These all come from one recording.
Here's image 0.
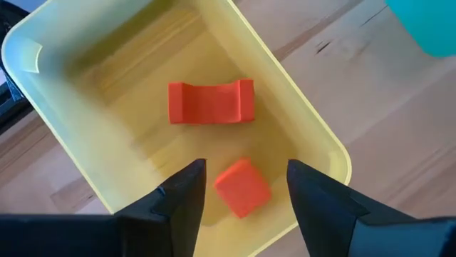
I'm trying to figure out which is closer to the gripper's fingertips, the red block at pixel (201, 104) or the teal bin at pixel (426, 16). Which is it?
the red block
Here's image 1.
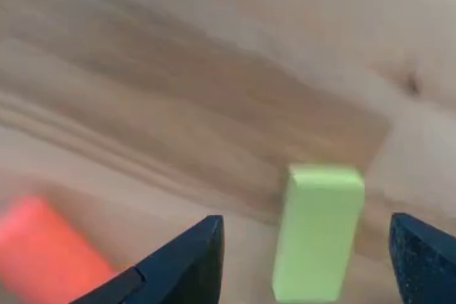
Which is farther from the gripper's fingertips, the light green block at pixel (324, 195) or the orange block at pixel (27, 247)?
the orange block
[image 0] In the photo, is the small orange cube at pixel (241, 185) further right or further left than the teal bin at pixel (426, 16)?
left
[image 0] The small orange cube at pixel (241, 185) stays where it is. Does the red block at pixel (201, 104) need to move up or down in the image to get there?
down
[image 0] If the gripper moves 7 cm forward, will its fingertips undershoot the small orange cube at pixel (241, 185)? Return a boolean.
false
